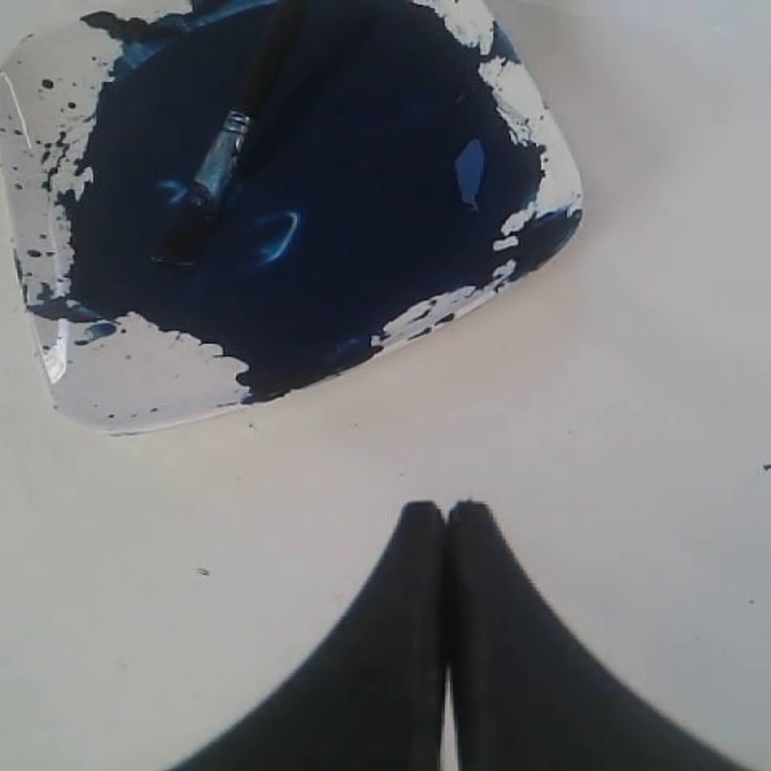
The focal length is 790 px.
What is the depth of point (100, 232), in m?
0.307
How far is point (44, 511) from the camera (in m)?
0.278
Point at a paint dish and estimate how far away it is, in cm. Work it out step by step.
Pixel: (407, 185)
Edge pixels: (14, 248), (549, 114)
Span in pixels = sqrt((549 - 14)^2 + (248 - 114)^2) = 552 px
True span: about 21.5 cm
Depth = focal length * true span / span in pixels = 790 * 21.5 / 552 = 30.8 cm
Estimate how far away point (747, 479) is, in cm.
26.9
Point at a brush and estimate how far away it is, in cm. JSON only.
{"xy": [188, 233], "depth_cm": 30.6}
